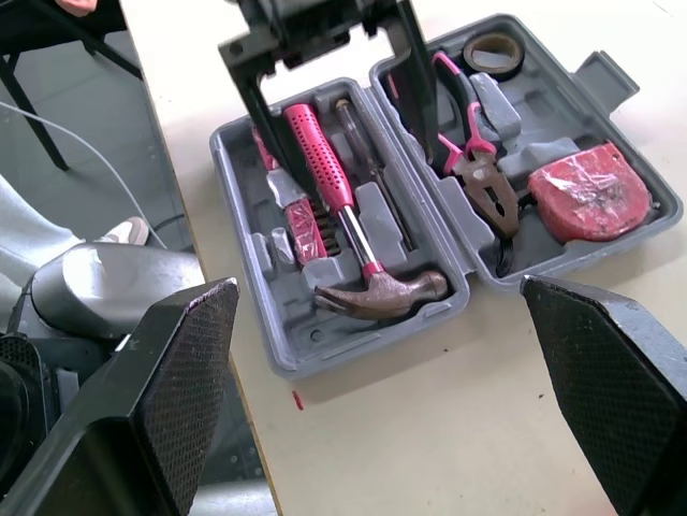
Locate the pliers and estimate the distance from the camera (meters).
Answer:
[478,161], 0.270 meters

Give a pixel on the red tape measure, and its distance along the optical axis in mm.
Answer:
[587,192], 240 mm

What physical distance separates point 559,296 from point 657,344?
2.2 cm

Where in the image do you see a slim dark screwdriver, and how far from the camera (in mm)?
(370, 161), 290 mm

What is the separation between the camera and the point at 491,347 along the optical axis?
23.8cm

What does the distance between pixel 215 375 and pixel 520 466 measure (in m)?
0.19

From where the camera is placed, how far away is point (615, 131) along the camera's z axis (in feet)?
0.84

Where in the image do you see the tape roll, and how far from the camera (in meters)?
(494, 49), 0.316 meters

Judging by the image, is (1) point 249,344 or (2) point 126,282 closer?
(1) point 249,344

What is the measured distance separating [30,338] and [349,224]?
257 mm

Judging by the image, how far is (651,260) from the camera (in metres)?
0.24

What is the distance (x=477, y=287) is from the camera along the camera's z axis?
0.828 ft

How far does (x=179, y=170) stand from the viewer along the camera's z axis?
1.111 feet

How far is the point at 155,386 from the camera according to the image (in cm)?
6.0

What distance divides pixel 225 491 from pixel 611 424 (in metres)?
0.35

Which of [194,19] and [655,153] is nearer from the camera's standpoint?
[655,153]

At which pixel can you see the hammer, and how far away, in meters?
(345, 219), 0.271 meters

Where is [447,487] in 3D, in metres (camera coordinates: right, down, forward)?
(0.053, 0.117, 0.215)

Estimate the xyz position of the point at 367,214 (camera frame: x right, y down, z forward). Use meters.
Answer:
(0.015, -0.029, 0.268)

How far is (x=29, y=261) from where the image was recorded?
0.90m

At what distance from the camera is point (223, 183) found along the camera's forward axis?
29.7 cm

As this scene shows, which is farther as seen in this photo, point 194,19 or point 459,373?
point 194,19
